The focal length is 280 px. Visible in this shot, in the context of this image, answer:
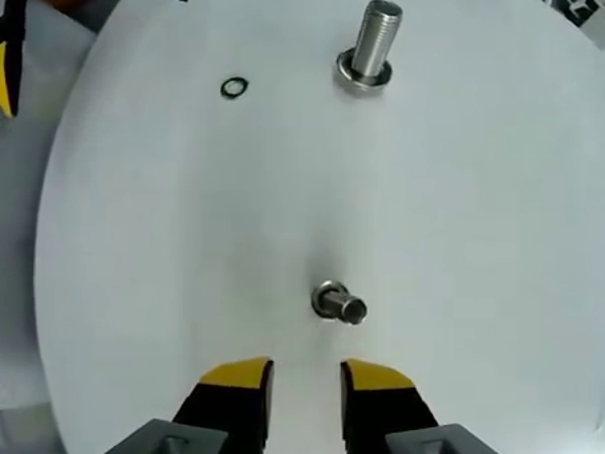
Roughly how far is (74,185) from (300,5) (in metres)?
0.227

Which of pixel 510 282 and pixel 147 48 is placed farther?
pixel 147 48

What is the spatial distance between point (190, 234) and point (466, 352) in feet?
0.584

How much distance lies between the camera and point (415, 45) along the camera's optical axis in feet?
0.599

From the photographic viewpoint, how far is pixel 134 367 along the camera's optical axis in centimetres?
13.0

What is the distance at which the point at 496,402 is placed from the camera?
0.434 feet

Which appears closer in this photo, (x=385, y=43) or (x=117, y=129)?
(x=385, y=43)

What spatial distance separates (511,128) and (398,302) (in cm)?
17.2

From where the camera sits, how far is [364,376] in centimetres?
8.5

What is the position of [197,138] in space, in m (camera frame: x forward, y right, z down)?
(0.158, -0.064, -0.054)

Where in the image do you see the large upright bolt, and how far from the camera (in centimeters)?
(370,41), 12.7 centimeters

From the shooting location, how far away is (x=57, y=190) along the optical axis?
149 mm

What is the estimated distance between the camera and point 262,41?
0.175 meters

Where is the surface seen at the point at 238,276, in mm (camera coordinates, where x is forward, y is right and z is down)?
(143, -34, 26)

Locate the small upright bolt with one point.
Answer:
(337, 303)

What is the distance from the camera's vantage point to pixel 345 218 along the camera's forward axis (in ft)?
0.497

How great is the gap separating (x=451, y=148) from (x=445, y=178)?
2.5 cm

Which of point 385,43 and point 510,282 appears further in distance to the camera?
point 510,282

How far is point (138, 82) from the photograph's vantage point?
0.546 ft
